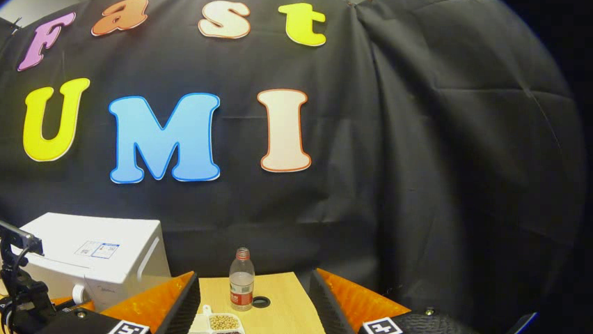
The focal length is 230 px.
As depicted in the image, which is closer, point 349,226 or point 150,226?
point 150,226

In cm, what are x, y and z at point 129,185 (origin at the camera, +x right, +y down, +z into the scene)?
(-48.6, 5.4, 51.6)

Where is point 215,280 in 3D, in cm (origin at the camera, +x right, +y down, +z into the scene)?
(-24.3, 41.2, 58.8)

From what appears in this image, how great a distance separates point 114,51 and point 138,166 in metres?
0.458

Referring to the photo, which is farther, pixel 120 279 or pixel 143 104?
pixel 143 104

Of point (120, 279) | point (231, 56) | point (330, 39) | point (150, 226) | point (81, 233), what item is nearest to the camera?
point (120, 279)

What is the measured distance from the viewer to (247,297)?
18.29 inches

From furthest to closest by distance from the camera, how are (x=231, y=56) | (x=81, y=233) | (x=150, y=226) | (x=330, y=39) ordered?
(x=330, y=39), (x=231, y=56), (x=150, y=226), (x=81, y=233)

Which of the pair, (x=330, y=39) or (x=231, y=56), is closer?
(x=231, y=56)

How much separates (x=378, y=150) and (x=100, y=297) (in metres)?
0.880

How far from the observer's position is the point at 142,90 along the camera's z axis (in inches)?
20.08

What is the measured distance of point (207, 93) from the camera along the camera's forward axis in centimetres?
59.9

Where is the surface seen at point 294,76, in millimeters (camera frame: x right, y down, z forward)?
(4, -347, 700)

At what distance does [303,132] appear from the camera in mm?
723

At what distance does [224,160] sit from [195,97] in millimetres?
237

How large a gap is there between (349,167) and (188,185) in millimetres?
527

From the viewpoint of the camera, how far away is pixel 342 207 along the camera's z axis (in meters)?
0.756

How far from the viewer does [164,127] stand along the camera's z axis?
1.820ft

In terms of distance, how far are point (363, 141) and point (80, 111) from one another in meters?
0.949

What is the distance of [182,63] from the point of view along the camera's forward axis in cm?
55.3

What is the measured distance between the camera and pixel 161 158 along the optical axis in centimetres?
55.8

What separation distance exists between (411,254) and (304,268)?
39.6 cm

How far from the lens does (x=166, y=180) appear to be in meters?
0.566
